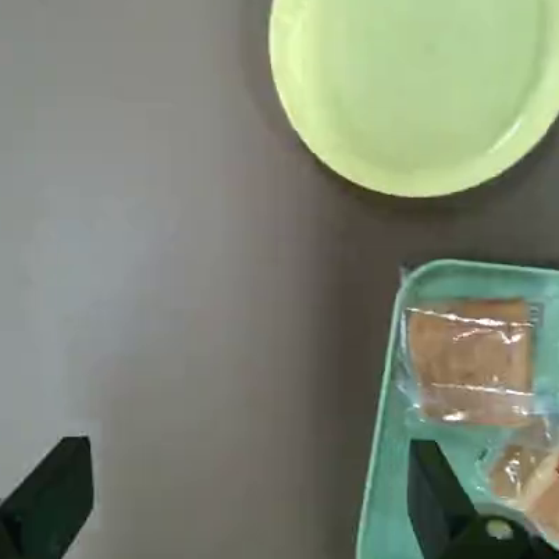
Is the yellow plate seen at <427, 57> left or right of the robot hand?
right

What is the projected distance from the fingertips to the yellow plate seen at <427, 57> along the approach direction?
approx. 20.2 centimetres

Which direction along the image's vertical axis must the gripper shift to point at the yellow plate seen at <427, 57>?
up

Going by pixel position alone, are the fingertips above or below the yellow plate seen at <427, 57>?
below

